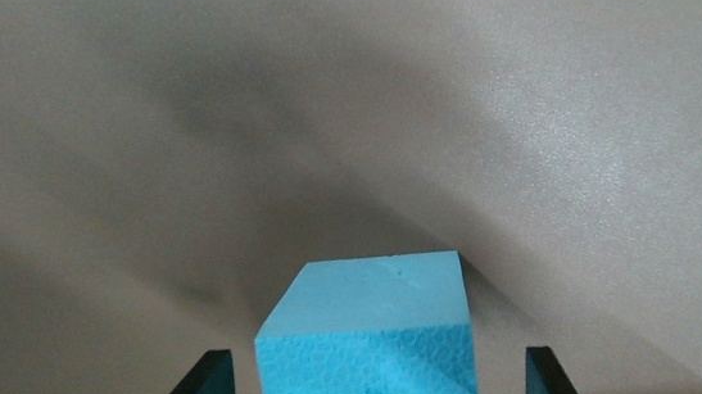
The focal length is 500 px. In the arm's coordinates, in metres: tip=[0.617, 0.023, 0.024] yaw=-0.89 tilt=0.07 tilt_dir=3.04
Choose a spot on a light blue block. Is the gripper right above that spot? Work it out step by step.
Light blue block: at (366, 343)
Where the gripper would land: (380, 356)
Gap right in the image ~ 0.000 m
Gap up in the image ~ 0.021 m
Image right, in the arm's axes = (cos(yaw), sin(yaw)) = (cos(-0.89), sin(-0.89)) = (0.629, -0.777)
Image up, in the arm's axes = (-sin(yaw), cos(yaw)) = (0.777, 0.629)
Move = gap right * image right + gap up * image up = 0.000 * (0.629, -0.777) + 0.021 * (0.777, 0.629) = (0.016, 0.013) m
Target = tip + move = (0.617, 0.023) + (0.016, 0.013) = (0.633, 0.036) m
Distance to move = sqrt(0.016**2 + 0.013**2) = 0.021 m
Lined up (within 0.02 m)? 0.021 >= 0.02, so no
